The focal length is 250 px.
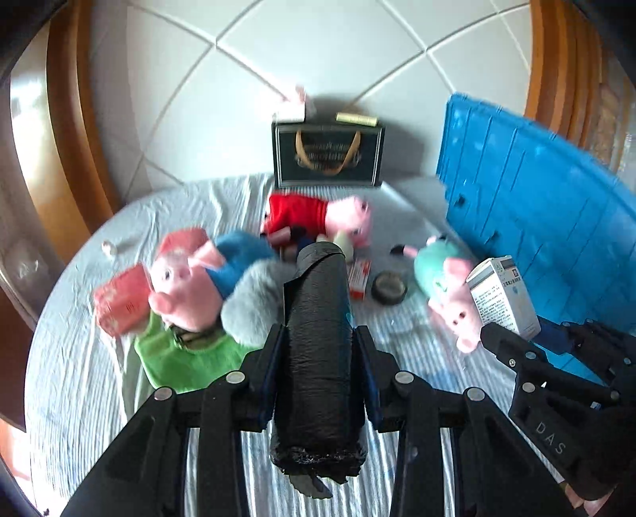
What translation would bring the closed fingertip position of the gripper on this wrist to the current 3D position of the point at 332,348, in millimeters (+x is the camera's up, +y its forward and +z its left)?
(2, -33, -7)

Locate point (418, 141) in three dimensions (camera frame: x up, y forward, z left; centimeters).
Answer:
(40.1, 64.7, -32.1)

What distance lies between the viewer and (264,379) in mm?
79

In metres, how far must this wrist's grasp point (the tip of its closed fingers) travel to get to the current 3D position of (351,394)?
0.05

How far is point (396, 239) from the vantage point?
0.46 meters

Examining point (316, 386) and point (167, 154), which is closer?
point (316, 386)

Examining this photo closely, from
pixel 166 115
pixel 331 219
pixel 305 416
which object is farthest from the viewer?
pixel 166 115

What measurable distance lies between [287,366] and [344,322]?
0.03 m

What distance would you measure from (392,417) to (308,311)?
0.206 feet

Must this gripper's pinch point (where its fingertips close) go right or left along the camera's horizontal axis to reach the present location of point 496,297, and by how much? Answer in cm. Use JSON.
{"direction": "right", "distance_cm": 11.3}

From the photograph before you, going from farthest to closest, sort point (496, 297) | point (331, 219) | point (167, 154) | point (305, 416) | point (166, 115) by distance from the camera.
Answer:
point (167, 154), point (166, 115), point (331, 219), point (496, 297), point (305, 416)

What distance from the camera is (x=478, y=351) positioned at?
283 mm

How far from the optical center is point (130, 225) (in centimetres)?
50.7

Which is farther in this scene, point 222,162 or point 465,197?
point 222,162

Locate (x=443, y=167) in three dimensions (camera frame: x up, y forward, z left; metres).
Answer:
(0.214, 0.433, -0.268)

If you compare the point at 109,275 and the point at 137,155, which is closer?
the point at 109,275

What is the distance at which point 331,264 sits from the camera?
0.14m

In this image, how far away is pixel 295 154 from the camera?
54.0 centimetres

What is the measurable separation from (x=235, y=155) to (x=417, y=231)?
544mm

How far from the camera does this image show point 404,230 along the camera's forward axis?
1.578 ft

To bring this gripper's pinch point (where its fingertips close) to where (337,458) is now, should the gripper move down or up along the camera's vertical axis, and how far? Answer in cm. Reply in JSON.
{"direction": "down", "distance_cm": 3.0}

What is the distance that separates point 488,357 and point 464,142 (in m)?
0.37

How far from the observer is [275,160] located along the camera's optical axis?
54.9 cm

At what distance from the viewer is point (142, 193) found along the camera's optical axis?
2.145 ft

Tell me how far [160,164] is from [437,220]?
2.662ft

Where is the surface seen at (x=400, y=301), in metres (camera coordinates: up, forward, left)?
(-0.049, 0.347, -0.126)

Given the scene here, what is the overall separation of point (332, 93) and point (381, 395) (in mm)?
700
